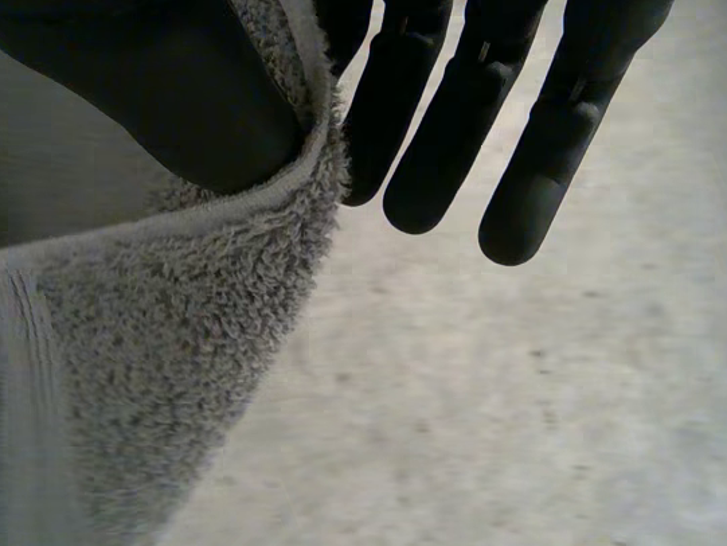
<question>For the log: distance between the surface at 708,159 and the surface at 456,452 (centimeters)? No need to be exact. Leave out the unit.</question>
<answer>69</answer>
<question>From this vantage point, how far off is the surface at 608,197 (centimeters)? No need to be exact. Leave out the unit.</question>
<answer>80</answer>
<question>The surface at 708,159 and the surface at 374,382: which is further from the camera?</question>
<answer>surface at 708,159</answer>
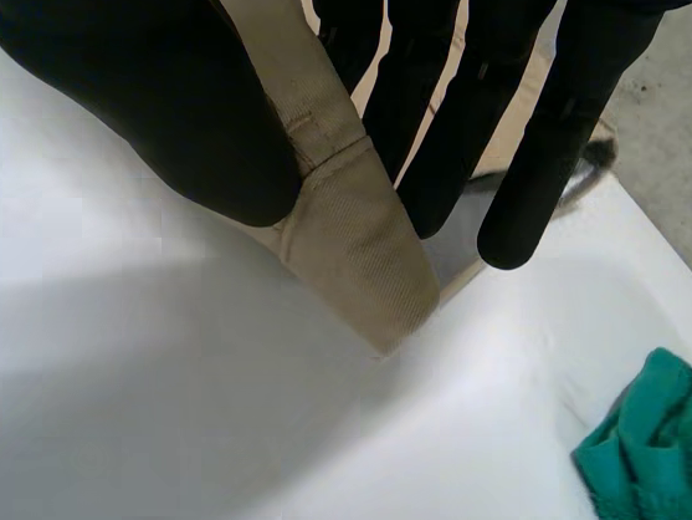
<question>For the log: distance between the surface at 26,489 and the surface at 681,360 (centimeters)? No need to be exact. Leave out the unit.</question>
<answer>34</answer>
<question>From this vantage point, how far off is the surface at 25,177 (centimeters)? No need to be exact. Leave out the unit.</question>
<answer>14</answer>
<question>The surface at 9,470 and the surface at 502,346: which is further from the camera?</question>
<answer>surface at 502,346</answer>
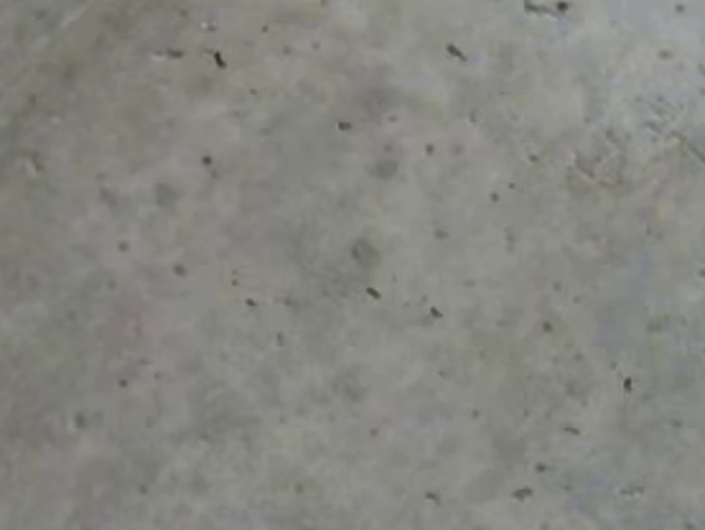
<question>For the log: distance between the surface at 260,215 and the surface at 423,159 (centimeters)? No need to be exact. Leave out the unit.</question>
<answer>9</answer>
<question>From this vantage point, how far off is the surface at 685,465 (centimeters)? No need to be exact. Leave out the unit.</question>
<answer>51</answer>
